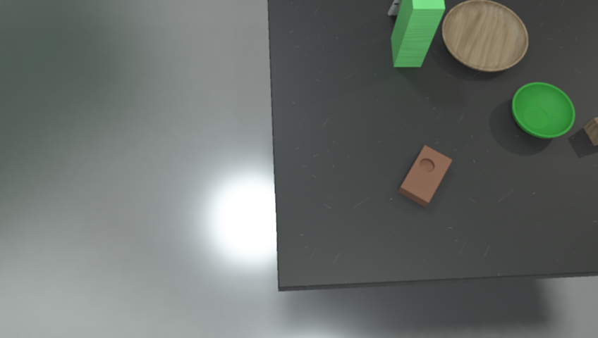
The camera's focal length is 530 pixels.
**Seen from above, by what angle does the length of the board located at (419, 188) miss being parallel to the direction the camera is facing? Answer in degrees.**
roughly 28 deg

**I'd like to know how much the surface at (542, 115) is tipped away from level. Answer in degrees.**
roughly 0 deg

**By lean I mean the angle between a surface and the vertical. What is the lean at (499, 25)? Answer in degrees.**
roughly 90 deg

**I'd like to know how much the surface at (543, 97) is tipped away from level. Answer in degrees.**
roughly 38 deg

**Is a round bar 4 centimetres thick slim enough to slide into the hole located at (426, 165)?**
no

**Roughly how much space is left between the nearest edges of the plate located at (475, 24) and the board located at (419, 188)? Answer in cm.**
roughly 16 centimetres

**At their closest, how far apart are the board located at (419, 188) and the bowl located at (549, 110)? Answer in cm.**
roughly 12 centimetres

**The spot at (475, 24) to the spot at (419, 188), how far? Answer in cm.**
roughly 32 centimetres

